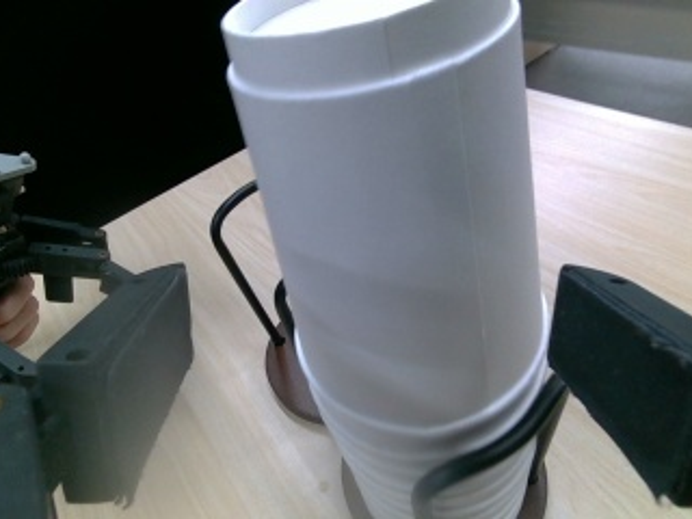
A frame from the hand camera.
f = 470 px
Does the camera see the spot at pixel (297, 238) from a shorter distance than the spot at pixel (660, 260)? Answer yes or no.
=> yes
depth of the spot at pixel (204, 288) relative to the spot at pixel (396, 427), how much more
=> 27cm
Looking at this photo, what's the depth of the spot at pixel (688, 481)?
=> 7cm
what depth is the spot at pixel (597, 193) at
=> 40cm
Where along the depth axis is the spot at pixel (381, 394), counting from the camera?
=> 13cm
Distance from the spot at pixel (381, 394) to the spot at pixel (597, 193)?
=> 35cm
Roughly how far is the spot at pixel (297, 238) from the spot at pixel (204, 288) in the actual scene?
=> 32cm
